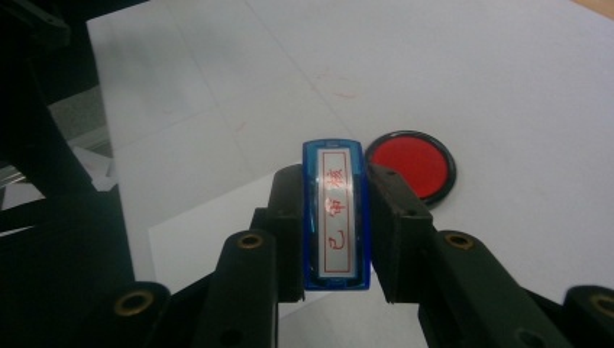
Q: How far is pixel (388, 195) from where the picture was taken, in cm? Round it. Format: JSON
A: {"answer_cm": 8}
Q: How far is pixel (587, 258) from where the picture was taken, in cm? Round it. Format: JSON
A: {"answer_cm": 20}
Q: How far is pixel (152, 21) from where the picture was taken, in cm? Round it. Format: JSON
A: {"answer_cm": 41}
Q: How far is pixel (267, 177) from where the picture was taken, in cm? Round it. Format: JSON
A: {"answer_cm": 26}
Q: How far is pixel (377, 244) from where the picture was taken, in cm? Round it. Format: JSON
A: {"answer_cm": 9}
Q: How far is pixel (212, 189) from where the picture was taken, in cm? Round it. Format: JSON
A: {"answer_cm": 26}
